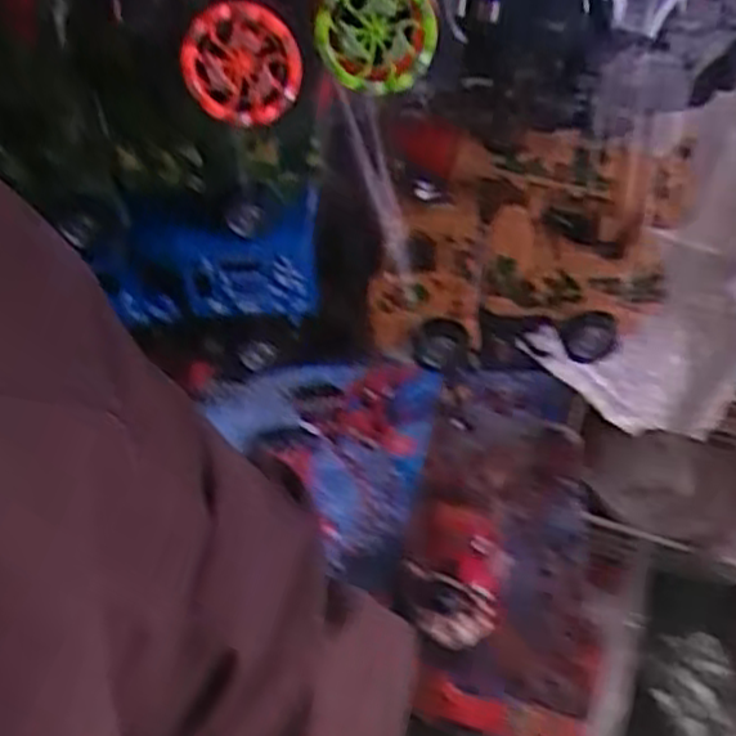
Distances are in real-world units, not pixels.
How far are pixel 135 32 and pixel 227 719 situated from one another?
0.25 m

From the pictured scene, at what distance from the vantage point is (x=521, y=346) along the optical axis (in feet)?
1.68

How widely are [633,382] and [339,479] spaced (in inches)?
7.30

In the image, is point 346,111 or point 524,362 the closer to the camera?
point 346,111

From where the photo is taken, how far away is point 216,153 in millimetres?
399

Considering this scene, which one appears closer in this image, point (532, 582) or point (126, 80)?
point (126, 80)

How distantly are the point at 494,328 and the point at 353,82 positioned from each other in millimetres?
168

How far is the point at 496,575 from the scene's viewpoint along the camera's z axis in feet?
1.98

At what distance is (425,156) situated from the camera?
0.41 meters

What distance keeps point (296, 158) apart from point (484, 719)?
19.47 inches

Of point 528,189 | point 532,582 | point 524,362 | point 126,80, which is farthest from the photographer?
point 532,582

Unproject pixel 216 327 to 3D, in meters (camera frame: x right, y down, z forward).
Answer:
(-0.074, -0.020, 0.463)

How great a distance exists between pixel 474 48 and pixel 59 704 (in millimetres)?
265

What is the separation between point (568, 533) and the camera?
554mm

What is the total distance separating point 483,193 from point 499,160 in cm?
1.7

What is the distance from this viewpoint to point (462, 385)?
1.838 feet

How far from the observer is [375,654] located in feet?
1.19

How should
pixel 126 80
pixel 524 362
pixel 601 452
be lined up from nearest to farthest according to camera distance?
pixel 126 80
pixel 524 362
pixel 601 452

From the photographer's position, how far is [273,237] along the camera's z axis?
1.411ft

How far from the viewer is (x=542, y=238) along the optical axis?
1.450 feet

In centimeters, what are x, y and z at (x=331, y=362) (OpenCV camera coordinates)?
(-1.9, -0.3, 49.8)

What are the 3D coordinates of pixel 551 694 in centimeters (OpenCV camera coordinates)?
(13.4, 23.8, 67.5)

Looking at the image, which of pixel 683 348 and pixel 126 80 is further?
pixel 683 348
